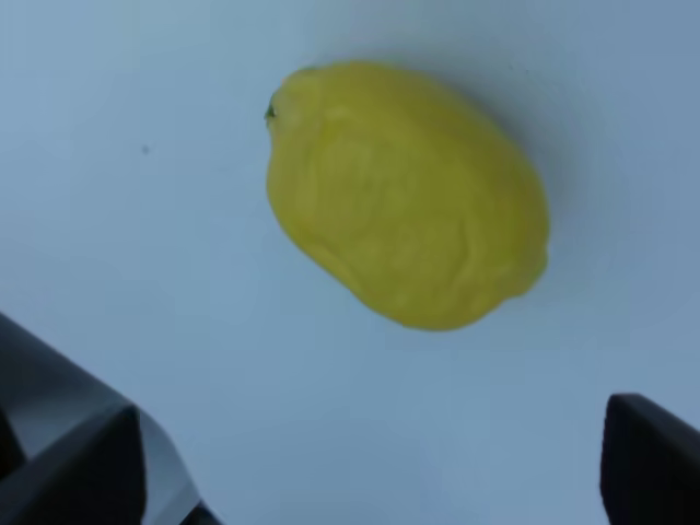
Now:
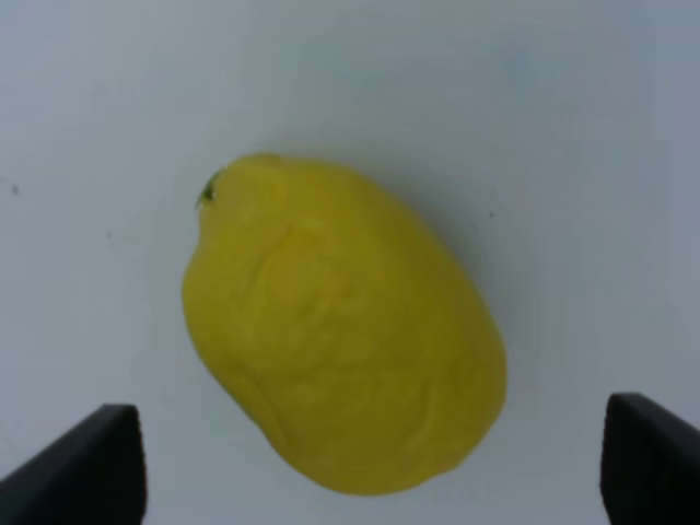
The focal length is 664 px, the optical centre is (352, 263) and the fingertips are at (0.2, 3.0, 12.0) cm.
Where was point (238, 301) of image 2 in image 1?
[300, 186]
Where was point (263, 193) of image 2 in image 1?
[305, 98]
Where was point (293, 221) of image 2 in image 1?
[330, 114]
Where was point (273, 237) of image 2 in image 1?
[317, 131]
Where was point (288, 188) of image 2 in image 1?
[324, 89]
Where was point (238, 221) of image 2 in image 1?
[292, 126]
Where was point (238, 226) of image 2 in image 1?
[291, 130]
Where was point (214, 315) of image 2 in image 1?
[287, 202]
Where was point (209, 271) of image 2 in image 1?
[276, 170]
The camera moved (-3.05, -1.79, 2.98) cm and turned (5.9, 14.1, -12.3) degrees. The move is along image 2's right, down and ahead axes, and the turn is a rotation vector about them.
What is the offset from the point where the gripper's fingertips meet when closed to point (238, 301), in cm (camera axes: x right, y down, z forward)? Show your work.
Same point in image 1: (300, 186)
Lens distortion: small
Without the rotation = (300, 186) rotated by (-5.9, -14.1, 12.3) degrees = (142, 225)
Parallax in x = 142 - 238 = -96 px
Pixels from centre = 142 - 352 = -210 px
Depth = (focal length × move right - pixels from centre × move ahead) / parallax = (664 × (-3.05) - (-210) × 2.98) / (-96) = (-2025.2 - (-625.8)) / (-96) = -1399.4 / (-96) = 14.6 cm
Right of the camera = (x - centre x) × depth / focal length = (238 - 352) × 14.6 / 664 = -2.5 cm
Down from the camera = (y - centre y) × depth / focal length = (301 - 263) × 14.6 / 664 = 0.8 cm
From the fingertips = (right, down, depth) - fingertips = (-2.5, 0.8, 14.6) - (0.2, 3.0, 12.0) = (-2.7, -2.2, 2.6) cm
If I closed now, would that point be between the fingertips? no
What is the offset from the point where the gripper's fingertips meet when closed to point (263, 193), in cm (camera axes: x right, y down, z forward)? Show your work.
Same point in image 1: (305, 98)
Lens distortion: small
Without the rotation = (305, 98) rotated by (-5.9, -14.1, 12.3) degrees = (169, 139)
Parallax in x = 169 - 263 = -94 px
Pixels from centre = 169 - 352 = -183 px
Depth = (focal length × move right - pixels from centre × move ahead) / parallax = (664 × (-3.05) - (-183) × 2.98) / (-94) = (-2025.2 - (-545.34)) / (-94) = -1479.86 / (-94) = 15.7 cm
Right of the camera = (x - centre x) × depth / focal length = (263 - 352) × 15.7 / 664 = -2.1 cm
Down from the camera = (y - centre y) × depth / focal length = (193 - 263) × 15.7 / 664 = -1.7 cm
From the fingertips = (right, down, depth) - fingertips = (-2.1, -1.7, 15.7) - (0.2, 3.0, 12.0) = (-2.3, -4.7, 3.7) cm
If I closed now, would that point be between the fingertips? no
